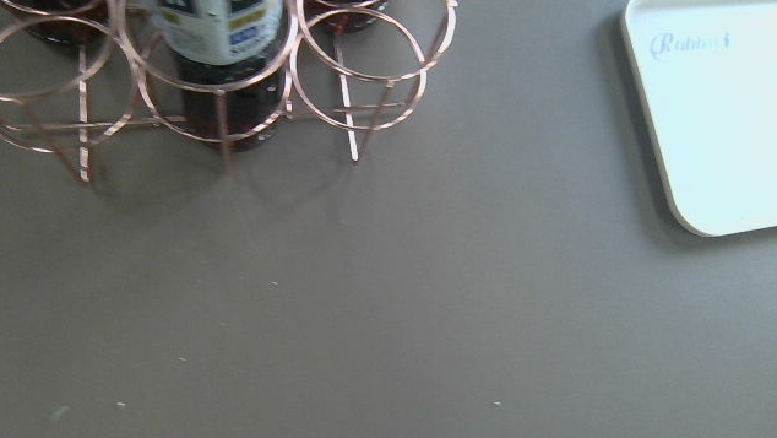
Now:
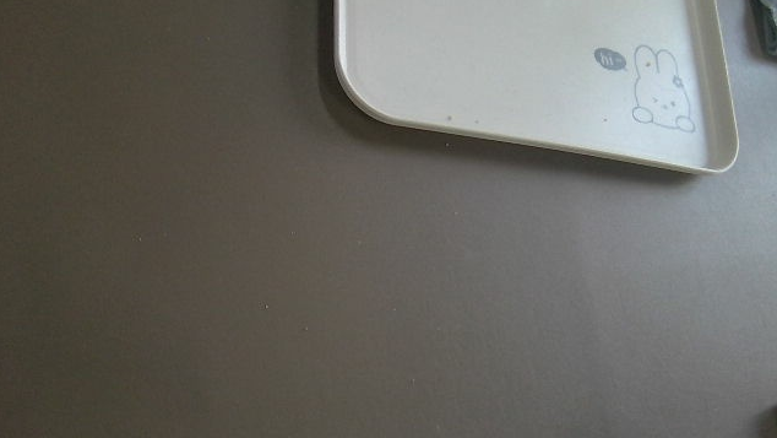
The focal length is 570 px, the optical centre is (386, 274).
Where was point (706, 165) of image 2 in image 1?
out of view
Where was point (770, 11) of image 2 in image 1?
out of view
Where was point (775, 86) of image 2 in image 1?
out of view
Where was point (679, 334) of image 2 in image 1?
out of view
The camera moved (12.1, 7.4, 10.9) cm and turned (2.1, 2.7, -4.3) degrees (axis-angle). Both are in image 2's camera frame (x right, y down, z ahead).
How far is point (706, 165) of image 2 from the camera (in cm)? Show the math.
In image 1: out of view, so can't triangulate
Depth by eye ≈ 41.4 cm
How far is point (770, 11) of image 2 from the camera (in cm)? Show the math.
In image 1: out of view, so can't triangulate
Depth by eye ≈ 48.3 cm
